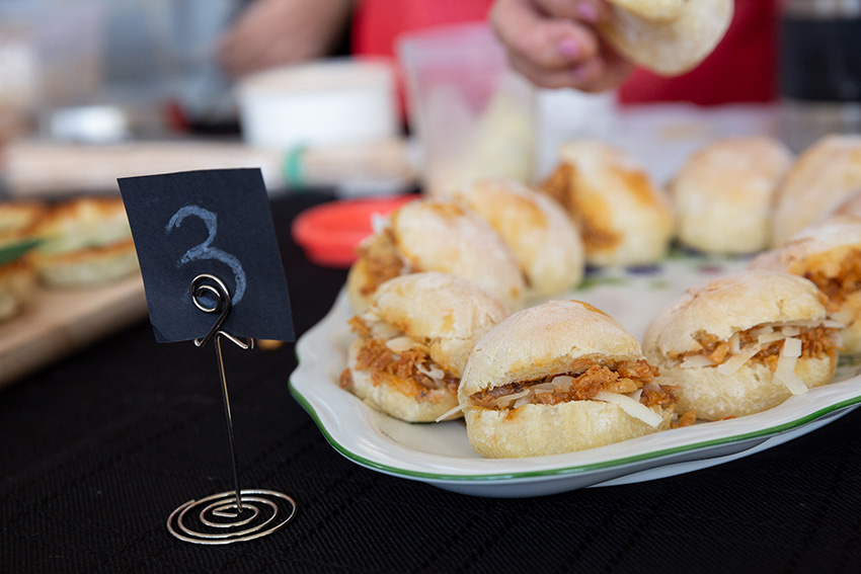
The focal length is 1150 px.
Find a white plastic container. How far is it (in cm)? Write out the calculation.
Location: (318, 103)
Edge pixels: (239, 111), (393, 97)
Span in the image = √((393 - 239)² + (111 - 97)²) = 155 px
Actual span ≈ 13.3 cm
Depth = focal length · actual span / span in the image = 1150 · 13.3 / 155 = 98.7 cm
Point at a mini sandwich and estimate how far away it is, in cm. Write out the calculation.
Location: (559, 384)
Edge pixels: (458, 392), (667, 390)
Span in the image = √((667 - 458)² + (392 - 390)²) = 209 px
Actual span ≈ 7.0 cm
Depth = focal length · actual span / span in the image = 1150 · 7.0 / 209 = 38.5 cm
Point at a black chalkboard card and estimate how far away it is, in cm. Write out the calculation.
Location: (209, 246)
Edge pixels: (158, 175), (263, 337)
Span in the image = √((263 - 158)² + (337 - 175)²) = 193 px
Actual span ≈ 6.4 cm
Depth = focal length · actual span / span in the image = 1150 · 6.4 / 193 = 38.1 cm
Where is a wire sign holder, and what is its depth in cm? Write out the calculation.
Location: (234, 502)
Edge pixels: (212, 275), (234, 541)
Span in the image = √((234 - 212)² + (541 - 275)²) = 267 px
Actual span ≈ 9.1 cm
Depth = focal length · actual span / span in the image = 1150 · 9.1 / 267 = 39.2 cm
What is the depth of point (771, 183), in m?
0.598
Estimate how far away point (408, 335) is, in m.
0.445
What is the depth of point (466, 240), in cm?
51.0
